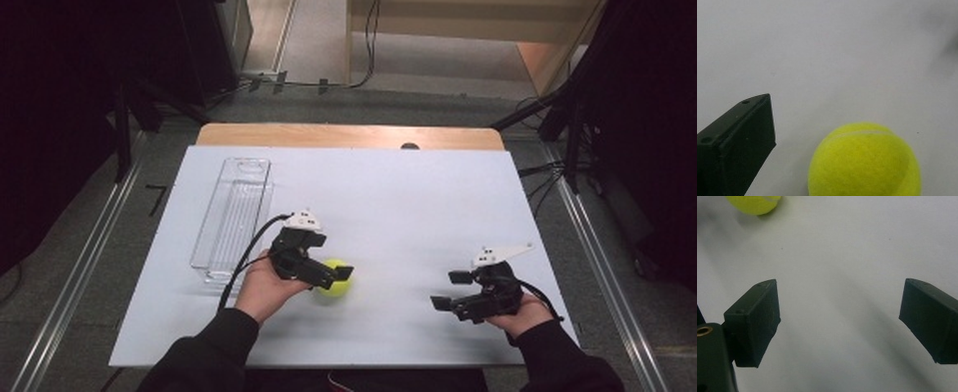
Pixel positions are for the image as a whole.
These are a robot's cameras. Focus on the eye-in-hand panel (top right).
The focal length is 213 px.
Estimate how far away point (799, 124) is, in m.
0.168
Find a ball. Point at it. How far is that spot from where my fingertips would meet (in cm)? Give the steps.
Where the fingertips would meet: pixel (868, 112), depth ≈ 11.2 cm
Ball: pixel (864, 172), depth ≈ 9.8 cm
Ahead = object depth - fingertip depth = 9.8 - 11.2 = -1.4 cm
Right of the fingertips ≈ -0.3 cm
Down from the fingertips ≈ 2.7 cm
Distance = √(ahead² + right² + down²) = √((-1.4)² + (-0.3)² + 2.7²) = 3.1 cm
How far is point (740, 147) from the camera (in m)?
0.069
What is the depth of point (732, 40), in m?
0.190
